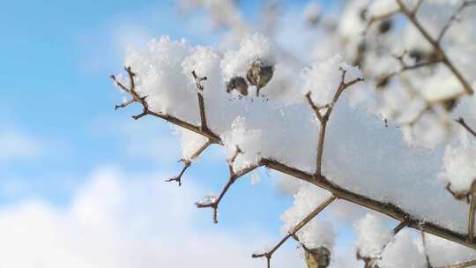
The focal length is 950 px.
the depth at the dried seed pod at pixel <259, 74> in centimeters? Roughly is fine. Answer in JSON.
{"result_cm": 32}
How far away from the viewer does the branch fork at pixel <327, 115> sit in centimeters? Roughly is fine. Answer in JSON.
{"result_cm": 29}
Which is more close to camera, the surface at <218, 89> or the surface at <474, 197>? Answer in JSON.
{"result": "surface at <474, 197>"}
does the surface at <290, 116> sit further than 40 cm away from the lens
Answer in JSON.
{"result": false}
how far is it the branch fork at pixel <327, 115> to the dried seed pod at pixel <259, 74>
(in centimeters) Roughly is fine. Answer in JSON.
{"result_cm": 4}
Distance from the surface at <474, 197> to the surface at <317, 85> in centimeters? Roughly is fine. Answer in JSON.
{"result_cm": 6}
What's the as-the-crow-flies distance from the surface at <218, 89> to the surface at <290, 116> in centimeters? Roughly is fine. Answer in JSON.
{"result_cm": 3}
